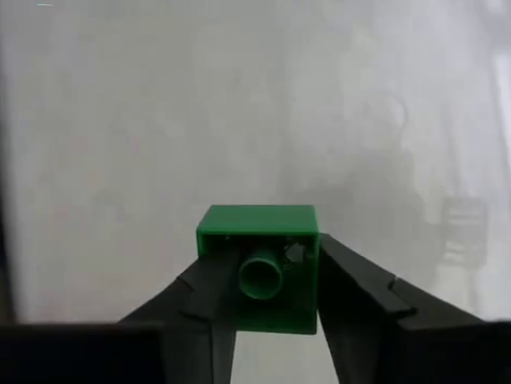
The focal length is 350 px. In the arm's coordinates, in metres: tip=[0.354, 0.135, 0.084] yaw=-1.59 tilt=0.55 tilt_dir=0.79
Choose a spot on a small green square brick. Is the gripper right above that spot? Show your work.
Small green square brick: at (261, 265)
Going straight down, the gripper lands at: (275, 250)
Offset right in the picture ≈ 0.001 m
Offset up in the picture ≈ -0.001 m
Picture right, in the arm's axes = (cos(yaw), sin(yaw)) = (cos(-1.59), sin(-1.59)) = (-0.019, -1.000)
Picture up, in the arm's axes = (-sin(yaw), cos(yaw)) = (1.000, -0.019)
Move = offset right × picture right + offset up × picture up = 0.001 × (-0.019, -1.000) + (-0.001) × (1.000, -0.019) = (-0.001, -0.001) m
Goal = tip + move = (0.354, 0.135) + (-0.001, -0.001) = (0.353, 0.134) m
Length of the move = √((-0.001)² + (-0.001)²) = 0.001 m
Lined up (within 0.02 m)? 0.001 < 0.02, so yes
